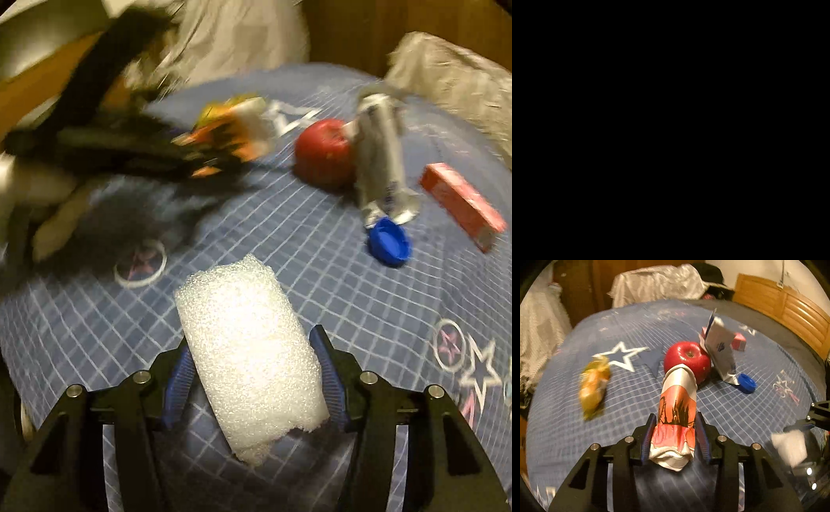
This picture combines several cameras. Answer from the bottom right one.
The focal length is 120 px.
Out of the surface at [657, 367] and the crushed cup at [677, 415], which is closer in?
crushed cup at [677, 415]
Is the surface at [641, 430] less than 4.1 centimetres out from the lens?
no
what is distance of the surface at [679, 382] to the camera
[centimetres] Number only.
10.1
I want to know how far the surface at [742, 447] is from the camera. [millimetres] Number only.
64
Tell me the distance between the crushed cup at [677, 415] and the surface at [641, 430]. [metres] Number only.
0.030
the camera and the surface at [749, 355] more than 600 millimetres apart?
no
